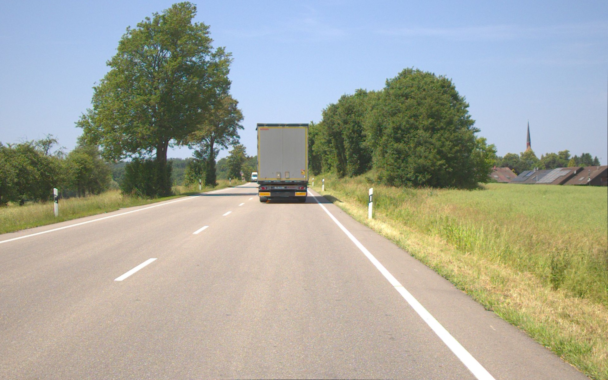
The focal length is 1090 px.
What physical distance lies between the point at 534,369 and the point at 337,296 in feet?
17.1

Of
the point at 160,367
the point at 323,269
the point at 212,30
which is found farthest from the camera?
the point at 212,30

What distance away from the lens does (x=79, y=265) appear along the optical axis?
57.6 feet

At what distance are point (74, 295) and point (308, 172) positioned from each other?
40001mm

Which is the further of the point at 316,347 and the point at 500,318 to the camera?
the point at 500,318

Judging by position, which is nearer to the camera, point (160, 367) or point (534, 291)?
point (160, 367)

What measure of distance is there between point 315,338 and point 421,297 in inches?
143

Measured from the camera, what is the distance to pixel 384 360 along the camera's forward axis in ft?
29.4

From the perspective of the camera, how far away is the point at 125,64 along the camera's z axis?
7638 cm

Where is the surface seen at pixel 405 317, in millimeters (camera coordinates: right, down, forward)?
(1107, 1393, 11552)

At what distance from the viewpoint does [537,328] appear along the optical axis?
10488 mm

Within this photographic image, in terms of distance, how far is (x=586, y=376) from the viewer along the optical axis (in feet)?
27.7

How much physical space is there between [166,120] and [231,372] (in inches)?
2613

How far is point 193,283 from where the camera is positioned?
49.3 feet

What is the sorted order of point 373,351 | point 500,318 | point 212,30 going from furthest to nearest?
point 212,30 > point 500,318 > point 373,351

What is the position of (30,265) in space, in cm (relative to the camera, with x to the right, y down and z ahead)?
(-444, 128, 1773)

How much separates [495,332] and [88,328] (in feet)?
13.0

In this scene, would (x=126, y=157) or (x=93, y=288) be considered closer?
(x=93, y=288)

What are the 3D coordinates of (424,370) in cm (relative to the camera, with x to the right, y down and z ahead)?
(96, 143, 849)

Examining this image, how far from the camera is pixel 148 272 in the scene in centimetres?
1657

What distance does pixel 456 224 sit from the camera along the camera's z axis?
27.3m

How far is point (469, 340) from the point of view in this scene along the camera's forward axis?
9.99 metres

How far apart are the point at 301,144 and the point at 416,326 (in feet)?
139
